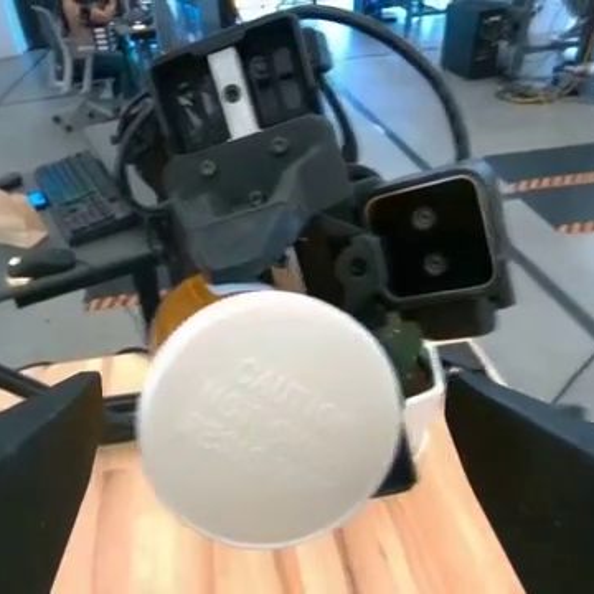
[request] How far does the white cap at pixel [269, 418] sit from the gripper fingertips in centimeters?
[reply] Around 1.9 centimetres.
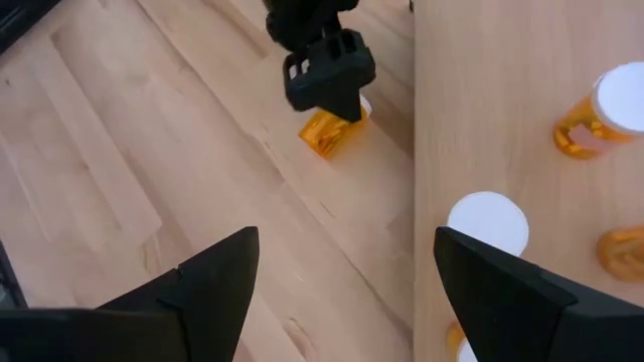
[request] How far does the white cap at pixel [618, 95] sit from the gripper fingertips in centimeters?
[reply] Around 20.3 centimetres.
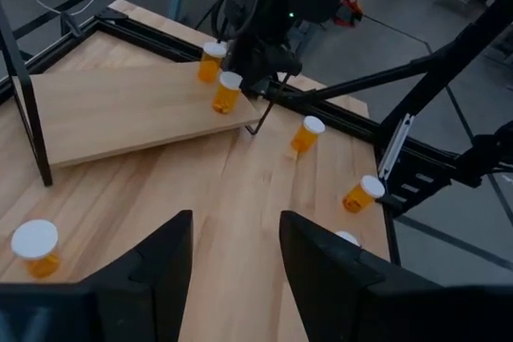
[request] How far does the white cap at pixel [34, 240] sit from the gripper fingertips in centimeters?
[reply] Around 30.1 centimetres.
